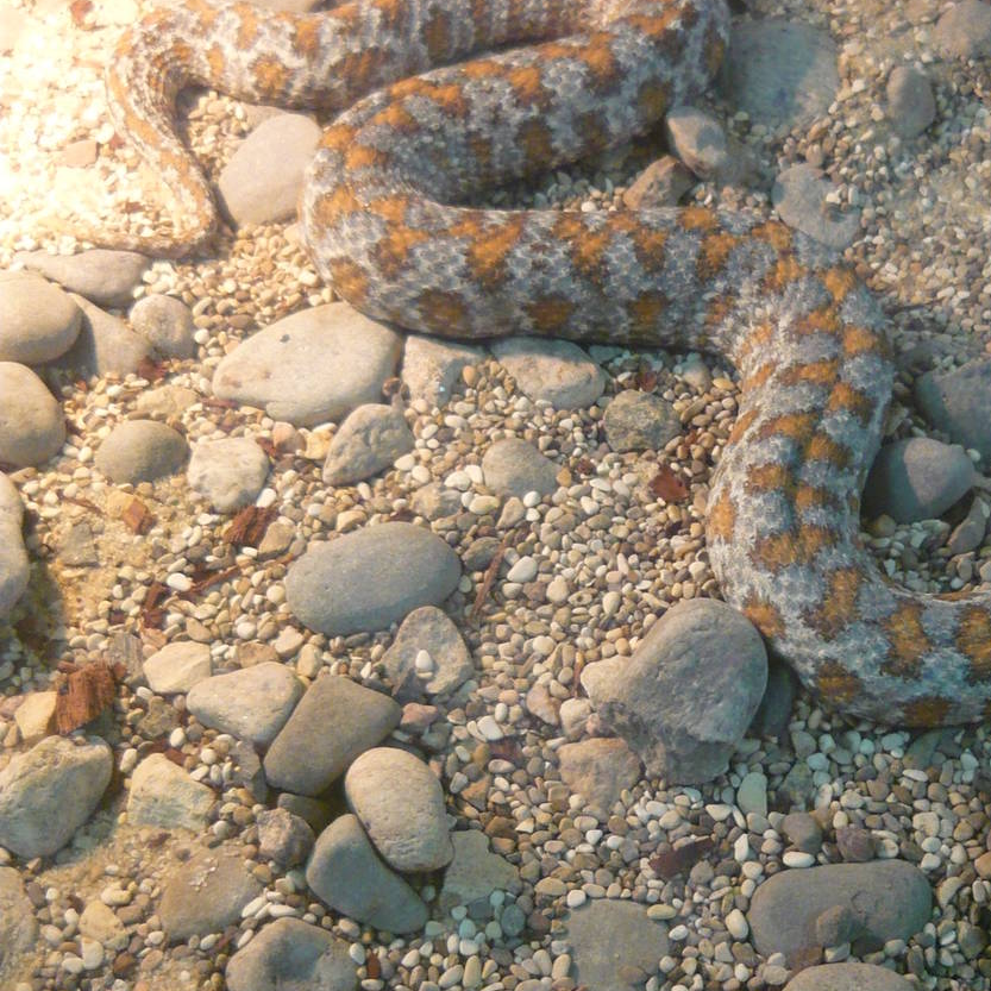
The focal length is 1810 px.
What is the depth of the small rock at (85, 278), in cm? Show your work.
Edges: (20, 266), (143, 276)
True size ≈ 4.0 cm
Size in the image = √((143 - 20)² + (276 - 266)²) = 123 px
Distance = focal length × true size / size in the image = 1810 × 4.0 / 123 = 58.9 cm
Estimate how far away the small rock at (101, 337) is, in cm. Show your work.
Edges: (86, 299), (86, 380)
True size ≈ 2.5 cm
Size in the image = 380 - 299 = 81 px
Distance = focal length × true size / size in the image = 1810 × 2.5 / 81 = 55.9 cm
